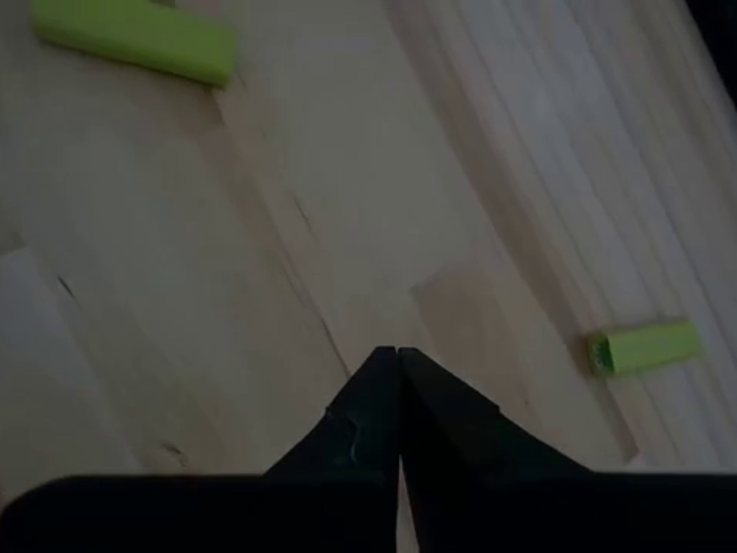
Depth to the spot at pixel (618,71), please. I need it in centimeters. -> 34.4 centimeters
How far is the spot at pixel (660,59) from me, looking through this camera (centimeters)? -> 36.8 centimeters
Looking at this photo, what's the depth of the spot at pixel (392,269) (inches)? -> 9.6 inches
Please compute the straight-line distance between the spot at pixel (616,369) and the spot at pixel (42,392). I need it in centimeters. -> 27.4 centimeters
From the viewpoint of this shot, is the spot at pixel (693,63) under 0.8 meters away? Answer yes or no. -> yes
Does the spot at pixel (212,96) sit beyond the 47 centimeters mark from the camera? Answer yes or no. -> no
